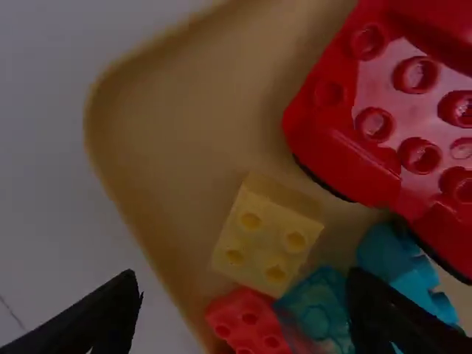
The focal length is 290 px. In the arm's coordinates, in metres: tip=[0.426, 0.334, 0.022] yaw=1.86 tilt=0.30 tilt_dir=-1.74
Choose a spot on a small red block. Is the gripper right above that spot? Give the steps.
Small red block: at (246, 321)
Spot straight below the gripper: (256, 252)
Offset right in the image ≈ -0.005 m
Offset up in the image ≈ -0.042 m
Image right, in the arm's axes = (cos(yaw), sin(yaw)) = (cos(1.86), sin(1.86)) = (-0.285, 0.958)
Image up, in the arm's axes = (-sin(yaw), cos(yaw)) = (-0.958, -0.285)
Move = offset right · image right + offset up · image up = -0.005 · (-0.285, 0.958) + (-0.042) · (-0.958, -0.285) = (0.042, 0.007) m
Target = tip + move = (0.426, 0.334) + (0.042, 0.007) = (0.468, 0.341) m
Distance to move = √(0.042² + 0.007²) = 0.043 m
Lined up (within 0.02 m)? 0.043 ≥ 0.02, so no
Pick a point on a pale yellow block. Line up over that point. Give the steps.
Pale yellow block: at (261, 236)
Spot straight below the gripper: (256, 252)
Offset right in the image ≈ 0.002 m
Offset up in the image ≈ 0.007 m
Image right, in the arm's axes = (cos(yaw), sin(yaw)) = (cos(1.86), sin(1.86)) = (-0.285, 0.958)
Image up, in the arm's axes = (-sin(yaw), cos(yaw)) = (-0.958, -0.285)
Move = offset right · image right + offset up · image up = 0.002 · (-0.285, 0.958) + 0.007 · (-0.958, -0.285) = (-0.007, 0.000) m
Target = tip + move = (0.426, 0.334) + (-0.007, 0.000) = (0.419, 0.334) m
Distance to move = √((-0.007)² + 0.000²) = 0.007 m
Lined up before the move (within 0.02 m)? 0.007 < 0.02, so yes
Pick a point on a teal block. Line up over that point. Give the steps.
Teal block: at (316, 309)
Spot straight below the gripper: (256, 252)
Offset right in the image ≈ 0.025 m
Offset up in the image ≈ -0.028 m
Image right, in the arm's axes = (cos(yaw), sin(yaw)) = (cos(1.86), sin(1.86)) = (-0.285, 0.958)
Image up, in the arm's axes = (-sin(yaw), cos(yaw)) = (-0.958, -0.285)
Move = offset right · image right + offset up · image up = 0.025 · (-0.285, 0.958) + (-0.028) · (-0.958, -0.285) = (0.020, 0.032) m
Target = tip + move = (0.426, 0.334) + (0.020, 0.032) = (0.446, 0.366) m
Distance to move = √(0.020² + 0.032²) = 0.038 m
Lined up before the move (within 0.02 m)? 0.038 ≥ 0.02, so no
